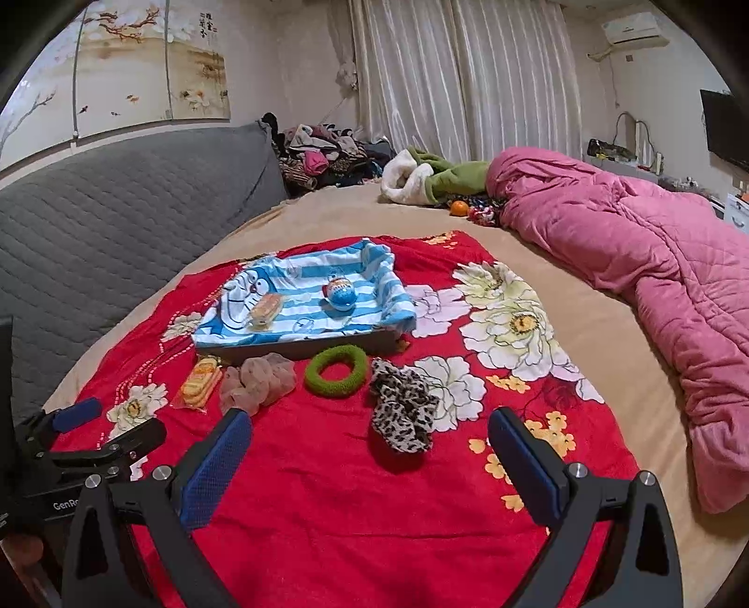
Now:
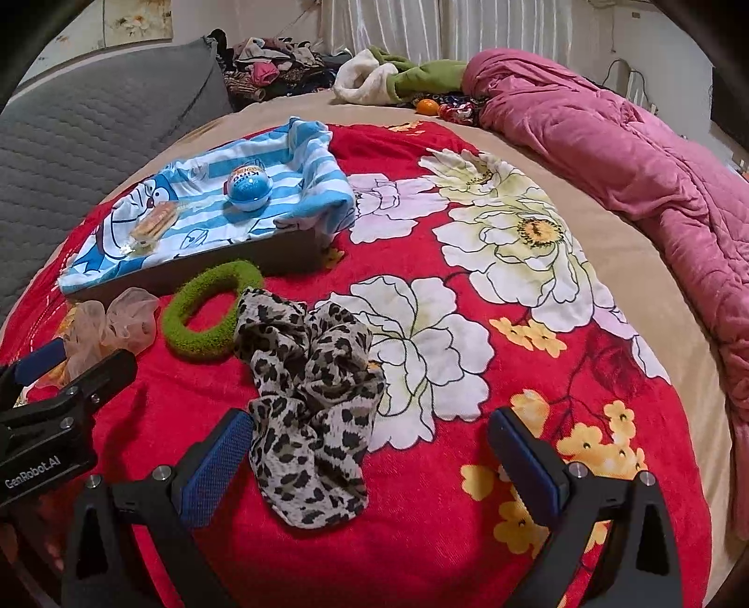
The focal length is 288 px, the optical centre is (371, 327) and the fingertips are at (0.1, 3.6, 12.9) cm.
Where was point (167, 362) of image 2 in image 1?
[309, 397]
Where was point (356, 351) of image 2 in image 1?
[423, 388]
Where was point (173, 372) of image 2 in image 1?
[314, 402]
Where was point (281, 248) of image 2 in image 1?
[374, 339]
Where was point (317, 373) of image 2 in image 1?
[411, 395]
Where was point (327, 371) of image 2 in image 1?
[415, 395]
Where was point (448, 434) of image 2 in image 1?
[463, 426]
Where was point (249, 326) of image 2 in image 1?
[382, 374]
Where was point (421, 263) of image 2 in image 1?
[452, 348]
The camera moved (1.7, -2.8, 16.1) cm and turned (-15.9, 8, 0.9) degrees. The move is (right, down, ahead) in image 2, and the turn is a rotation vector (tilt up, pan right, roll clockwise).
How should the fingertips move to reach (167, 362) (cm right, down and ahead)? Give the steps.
Same point in image 1: (309, 397)
Lens distortion: too large to triangulate
Estimated depth ≈ 14.7 cm
Right of the camera ≈ -12.8 cm
Down from the camera ≈ 2.2 cm
Offset = (right, down, depth) - fingertips = (-12.8, 2.2, 14.7) - (0.1, 3.6, 12.9) = (-12.9, -1.4, 1.8) cm
Between the fingers? no
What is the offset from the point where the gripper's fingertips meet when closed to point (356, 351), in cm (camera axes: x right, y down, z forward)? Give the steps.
Same point in image 1: (423, 388)
Lens distortion: too large to triangulate
Estimated depth ≈ 11.8 cm
Right of the camera = (x - centre x) * depth / focal length = (356 - 371) * 11.8 / 288 = -0.6 cm
Down from the camera = (y - centre y) * depth / focal length = (351 - 327) * 11.8 / 288 = 1.0 cm
Offset = (right, down, depth) - fingertips = (-0.6, 1.0, 11.8) - (0.1, 3.6, 12.9) = (-0.7, -2.6, -1.1) cm
Between the fingers? no
